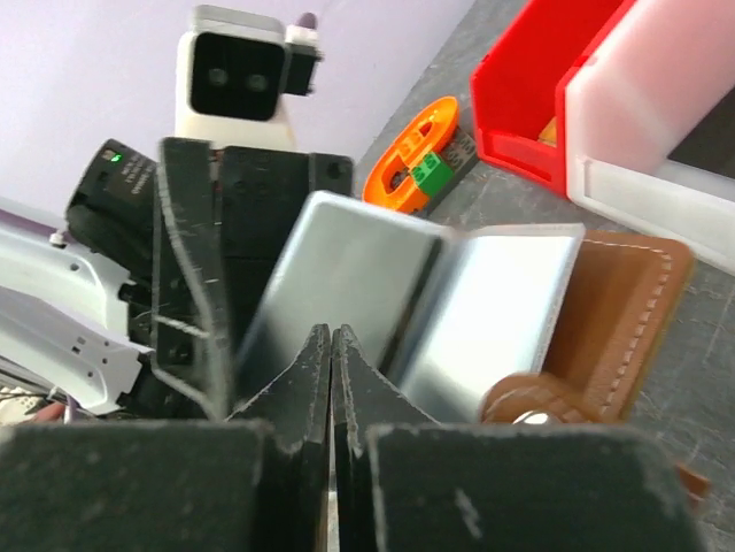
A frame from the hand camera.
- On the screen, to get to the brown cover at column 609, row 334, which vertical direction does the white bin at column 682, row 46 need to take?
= down
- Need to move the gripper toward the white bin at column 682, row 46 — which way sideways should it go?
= right
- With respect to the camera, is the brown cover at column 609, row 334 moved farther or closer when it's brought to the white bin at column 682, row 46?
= farther
